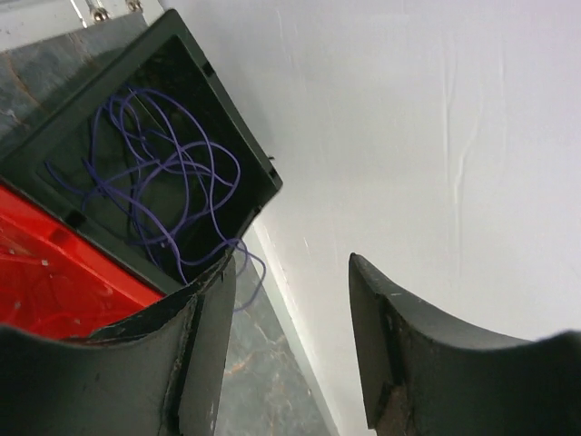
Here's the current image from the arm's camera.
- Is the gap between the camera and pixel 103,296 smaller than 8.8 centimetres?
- no
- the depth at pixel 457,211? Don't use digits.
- twenty-six centimetres
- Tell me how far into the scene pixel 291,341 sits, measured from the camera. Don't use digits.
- forty-seven centimetres
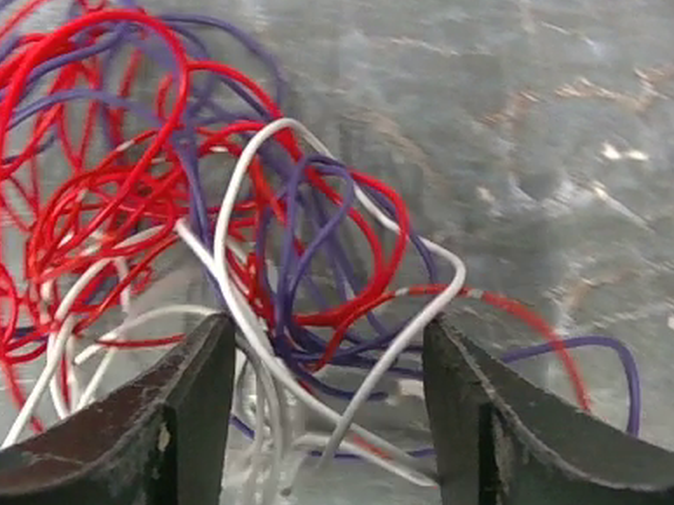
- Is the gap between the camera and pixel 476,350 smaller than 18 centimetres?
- yes
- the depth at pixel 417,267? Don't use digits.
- seventeen centimetres
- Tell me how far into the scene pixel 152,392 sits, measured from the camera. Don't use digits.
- ten centimetres
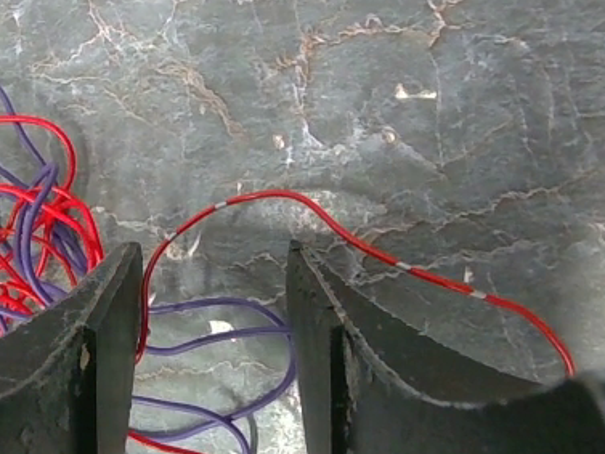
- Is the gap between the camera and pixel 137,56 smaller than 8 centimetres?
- no
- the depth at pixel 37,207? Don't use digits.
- seventeen centimetres
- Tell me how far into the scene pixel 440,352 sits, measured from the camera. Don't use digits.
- nine centimetres
